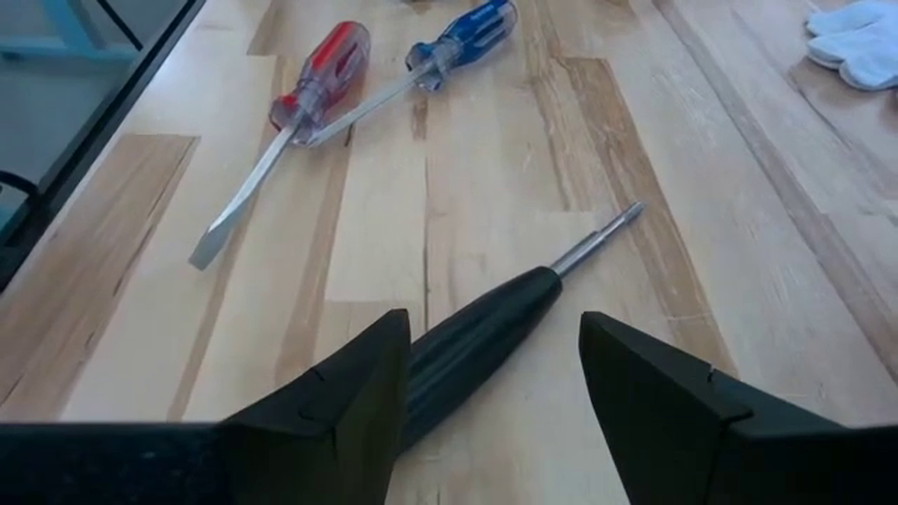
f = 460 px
axial distance tip to the black screwdriver at pixel (483, 330)	56 mm.
